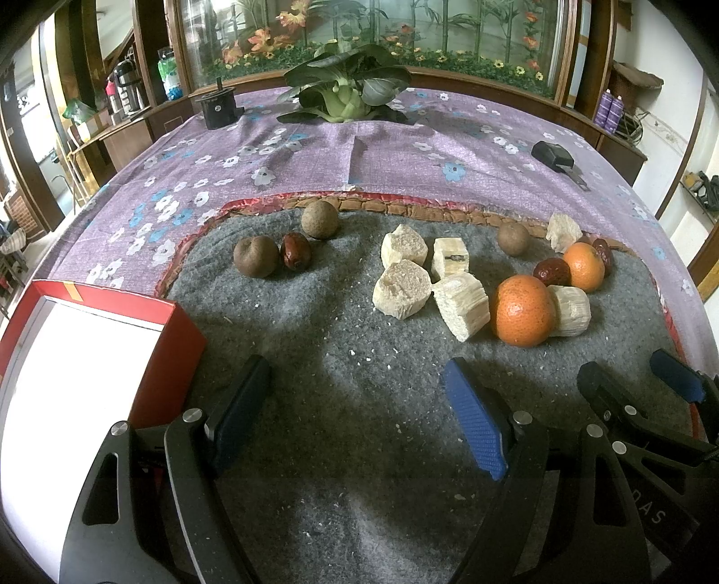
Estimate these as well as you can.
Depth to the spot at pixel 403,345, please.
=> 12.5 cm
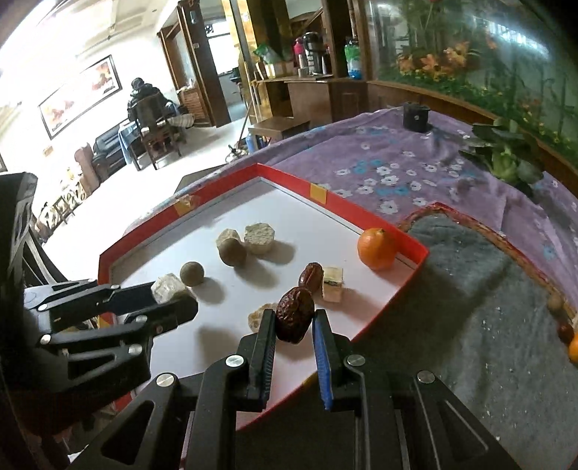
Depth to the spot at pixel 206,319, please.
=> 16.8 cm
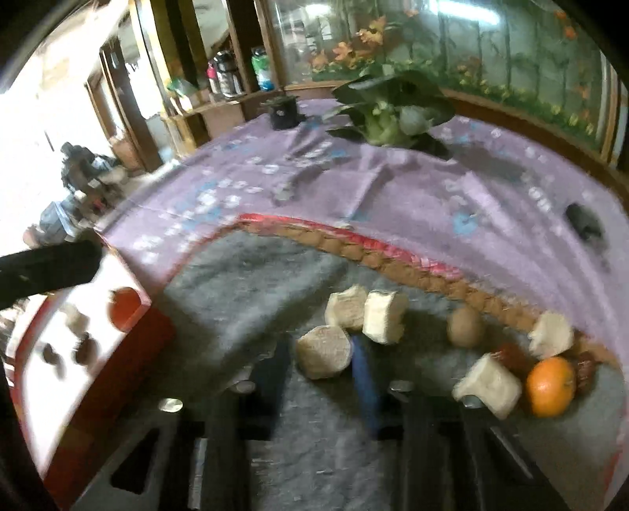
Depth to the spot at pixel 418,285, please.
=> 13.7 cm
